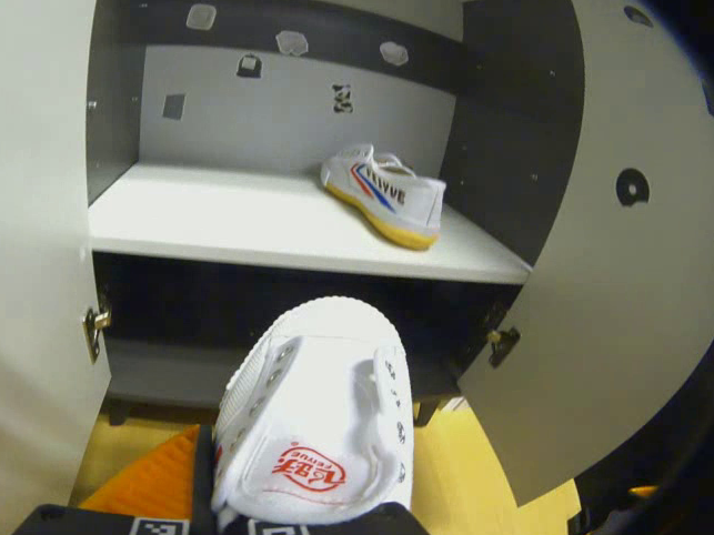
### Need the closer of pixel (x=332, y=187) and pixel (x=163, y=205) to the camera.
pixel (x=163, y=205)

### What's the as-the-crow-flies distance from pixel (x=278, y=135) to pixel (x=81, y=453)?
50.9 cm

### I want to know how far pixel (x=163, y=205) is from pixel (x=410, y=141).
40.1 cm

